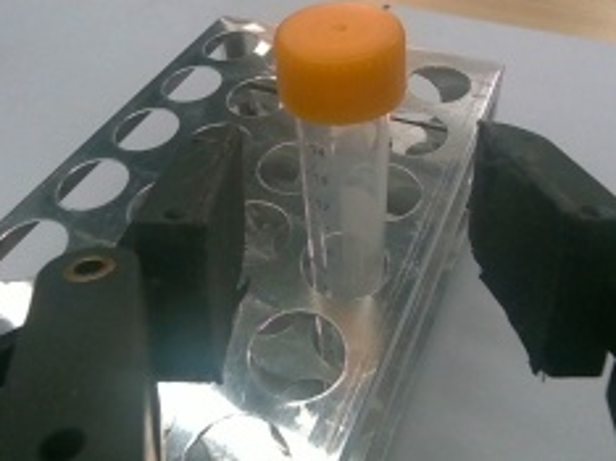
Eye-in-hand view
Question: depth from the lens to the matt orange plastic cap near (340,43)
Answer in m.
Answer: 0.087

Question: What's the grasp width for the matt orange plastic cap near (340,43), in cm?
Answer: 2.0

